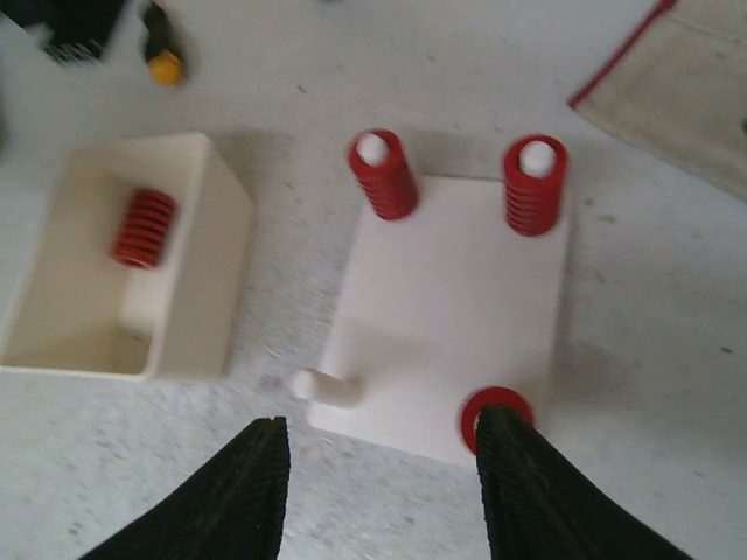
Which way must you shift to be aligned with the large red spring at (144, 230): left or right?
Left, as far as I can tell.

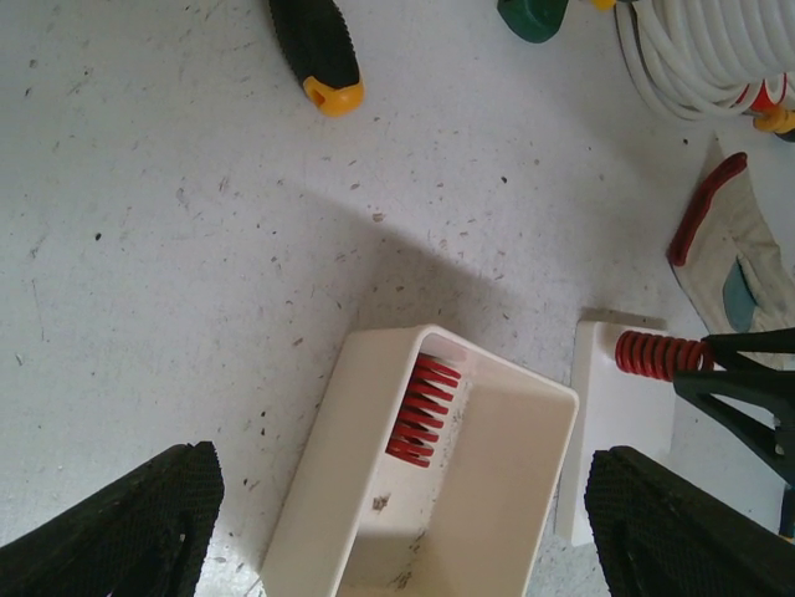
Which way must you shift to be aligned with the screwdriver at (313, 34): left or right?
Left, as far as I can tell.

